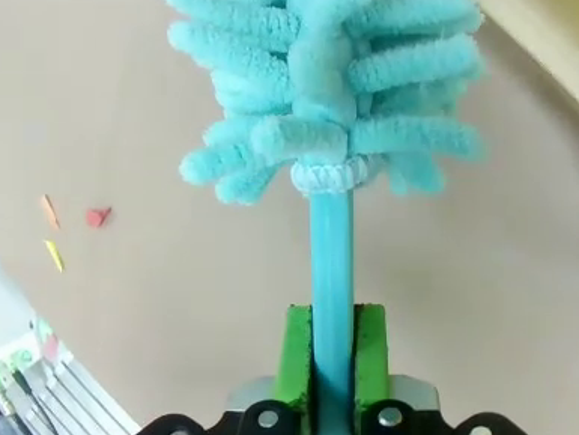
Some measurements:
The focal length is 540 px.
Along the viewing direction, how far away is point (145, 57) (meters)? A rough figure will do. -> about 0.40 m
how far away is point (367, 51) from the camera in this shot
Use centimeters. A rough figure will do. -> about 10 cm
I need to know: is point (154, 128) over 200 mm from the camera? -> yes
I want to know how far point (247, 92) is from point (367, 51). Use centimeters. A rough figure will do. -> about 3 cm
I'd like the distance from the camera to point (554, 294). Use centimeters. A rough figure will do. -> about 33 cm
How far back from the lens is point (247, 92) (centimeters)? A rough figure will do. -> about 11 cm
